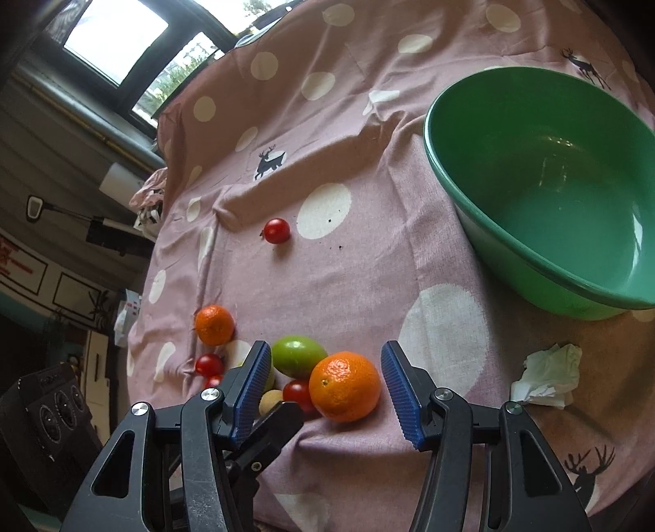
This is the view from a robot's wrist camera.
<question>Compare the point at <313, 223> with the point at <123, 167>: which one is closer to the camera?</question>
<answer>point at <313, 223></answer>
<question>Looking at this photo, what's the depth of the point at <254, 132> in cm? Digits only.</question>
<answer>44.8</answer>
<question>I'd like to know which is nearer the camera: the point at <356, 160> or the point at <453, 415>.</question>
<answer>point at <453, 415></answer>
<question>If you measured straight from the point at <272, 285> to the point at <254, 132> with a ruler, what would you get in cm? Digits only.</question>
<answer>38.2</answer>
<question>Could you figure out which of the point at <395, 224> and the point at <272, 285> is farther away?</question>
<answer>point at <272, 285></answer>
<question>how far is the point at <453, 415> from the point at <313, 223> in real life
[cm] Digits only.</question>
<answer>22.6</answer>
